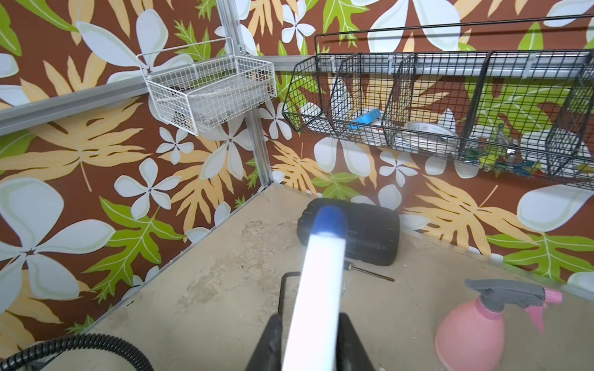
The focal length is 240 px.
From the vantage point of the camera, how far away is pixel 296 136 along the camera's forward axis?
2.494ft

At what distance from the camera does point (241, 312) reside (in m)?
0.512

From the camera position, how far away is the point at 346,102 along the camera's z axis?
57.8 centimetres

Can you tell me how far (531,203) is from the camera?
1.462 feet

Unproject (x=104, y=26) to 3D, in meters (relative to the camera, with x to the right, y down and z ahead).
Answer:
(-0.373, -0.287, 0.483)

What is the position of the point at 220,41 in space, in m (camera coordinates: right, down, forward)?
(-0.210, -0.370, 0.674)

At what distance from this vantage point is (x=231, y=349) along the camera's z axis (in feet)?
1.490

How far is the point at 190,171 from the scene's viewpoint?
0.697m

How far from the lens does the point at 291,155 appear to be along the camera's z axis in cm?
81.3

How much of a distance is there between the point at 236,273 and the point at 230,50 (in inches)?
22.78

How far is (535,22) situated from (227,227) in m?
0.772

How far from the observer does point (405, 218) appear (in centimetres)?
64.8

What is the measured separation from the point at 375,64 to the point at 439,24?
4.60 inches

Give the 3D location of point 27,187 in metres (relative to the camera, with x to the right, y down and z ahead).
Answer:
(-0.490, 0.004, 0.451)

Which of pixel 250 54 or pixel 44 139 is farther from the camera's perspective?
pixel 250 54

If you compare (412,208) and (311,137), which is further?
(311,137)

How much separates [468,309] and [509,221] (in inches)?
10.71

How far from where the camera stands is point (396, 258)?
563mm

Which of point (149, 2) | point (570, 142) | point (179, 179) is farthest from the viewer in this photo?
point (179, 179)

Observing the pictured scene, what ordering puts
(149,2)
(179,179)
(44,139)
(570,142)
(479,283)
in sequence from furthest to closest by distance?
(179,179), (149,2), (44,139), (570,142), (479,283)

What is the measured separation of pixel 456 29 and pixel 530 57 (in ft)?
0.382

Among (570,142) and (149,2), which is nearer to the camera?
(570,142)

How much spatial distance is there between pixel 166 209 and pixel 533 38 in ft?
2.717
